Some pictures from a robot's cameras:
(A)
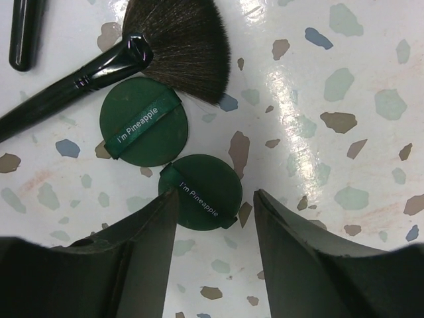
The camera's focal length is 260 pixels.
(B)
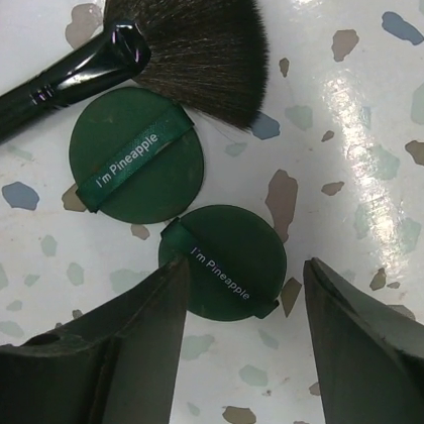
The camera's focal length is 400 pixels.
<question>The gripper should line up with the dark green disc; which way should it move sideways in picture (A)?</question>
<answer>Left</answer>
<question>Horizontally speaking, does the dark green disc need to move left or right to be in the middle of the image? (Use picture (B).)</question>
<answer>Right</answer>
